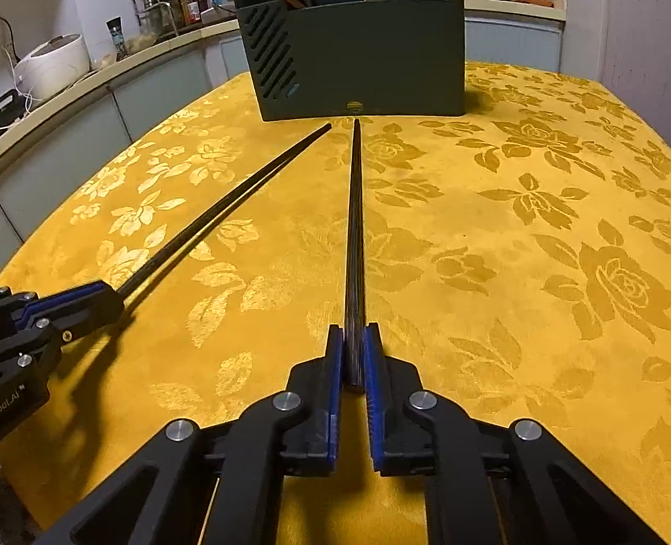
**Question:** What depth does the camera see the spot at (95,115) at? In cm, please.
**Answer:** 64.5 cm

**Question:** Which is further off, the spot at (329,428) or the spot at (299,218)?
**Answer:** The spot at (299,218)

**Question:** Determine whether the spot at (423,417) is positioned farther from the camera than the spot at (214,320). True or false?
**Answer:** False

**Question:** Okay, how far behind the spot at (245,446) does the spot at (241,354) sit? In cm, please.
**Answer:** 7.2 cm

